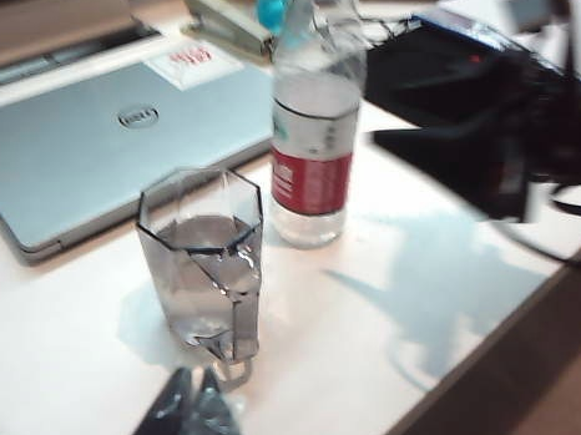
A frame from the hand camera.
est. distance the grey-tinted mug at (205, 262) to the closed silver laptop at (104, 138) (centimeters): 26.8
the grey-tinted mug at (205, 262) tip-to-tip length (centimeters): 11.8
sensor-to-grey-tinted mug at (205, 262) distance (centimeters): 31.6
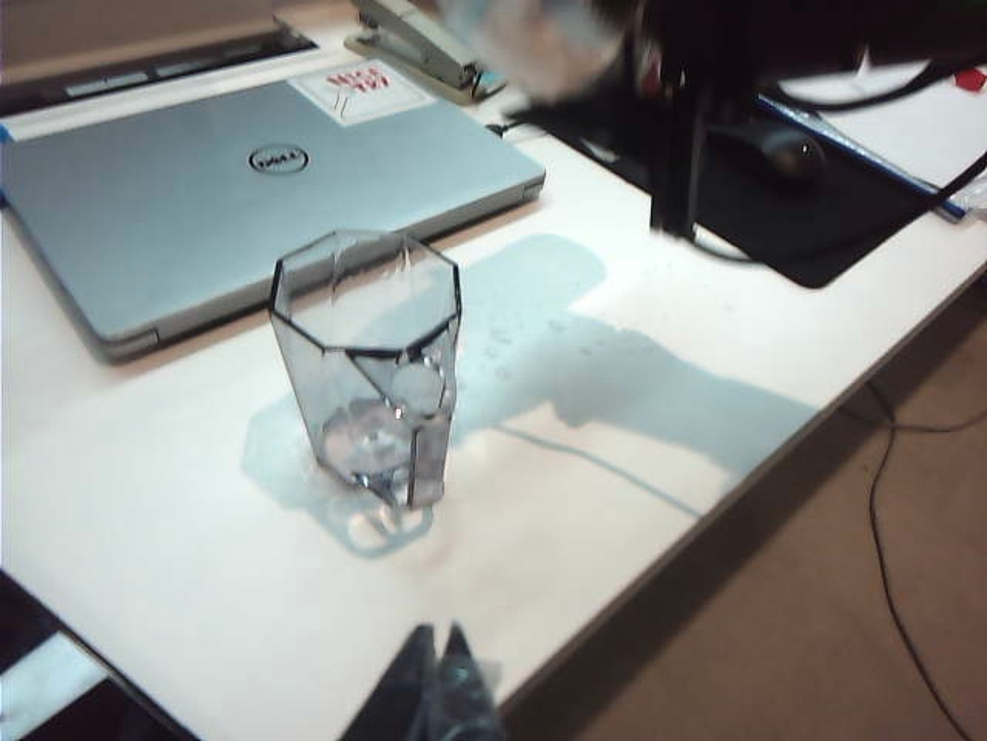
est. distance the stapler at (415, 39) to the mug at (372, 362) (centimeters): 47.3
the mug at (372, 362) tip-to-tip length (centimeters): 11.9
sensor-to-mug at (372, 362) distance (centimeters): 26.3
